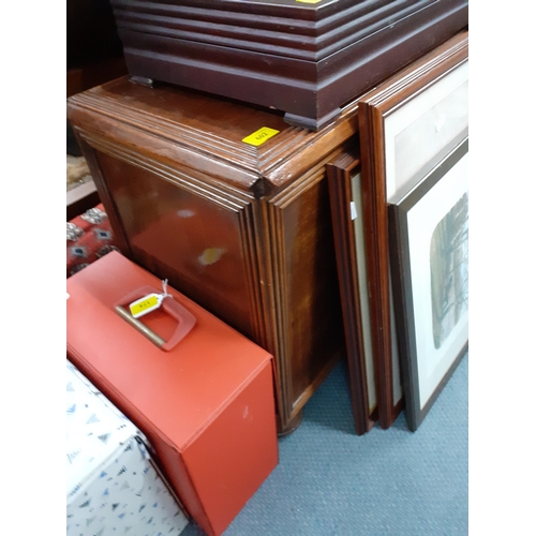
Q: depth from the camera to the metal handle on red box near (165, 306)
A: That's 0.918 metres.
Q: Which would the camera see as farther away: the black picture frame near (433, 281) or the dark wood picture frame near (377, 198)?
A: It's the black picture frame.
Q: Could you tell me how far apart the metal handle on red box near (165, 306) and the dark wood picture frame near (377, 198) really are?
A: My estimate is 0.315 metres.
